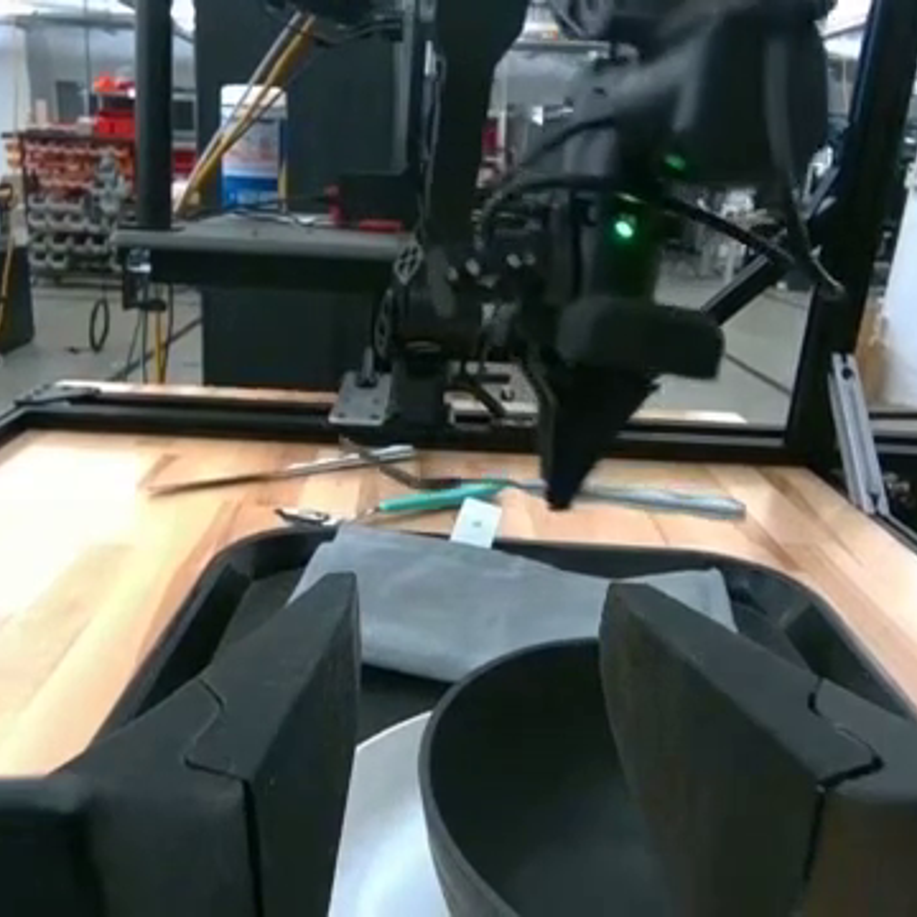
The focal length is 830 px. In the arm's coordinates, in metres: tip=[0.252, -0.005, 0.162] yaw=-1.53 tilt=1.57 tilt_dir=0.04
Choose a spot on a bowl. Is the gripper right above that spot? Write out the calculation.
Bowl: at (576, 790)
Spot straight below the gripper: below the image
Offset right in the image ≈ 0.067 m
Offset up in the image ≈ 0.175 m
Image right, in the arm's axes = (cos(yaw), sin(yaw)) = (cos(-1.53), sin(-1.53)) = (0.041, -0.999)
Image up, in the arm's axes = (-sin(yaw), cos(yaw)) = (0.999, 0.041)
Move = offset right * image right + offset up * image up = 0.067 * (0.041, -0.999) + 0.175 * (0.999, 0.041) = (0.178, -0.060) m
Goal = tip + move = (0.252, -0.005) + (0.178, -0.060) = (0.430, -0.065) m
Distance to move = sqrt(0.178^2 + (-0.060)^2) = 0.188 m
Lined up (within 0.02 m)? 0.188 >= 0.02, so no
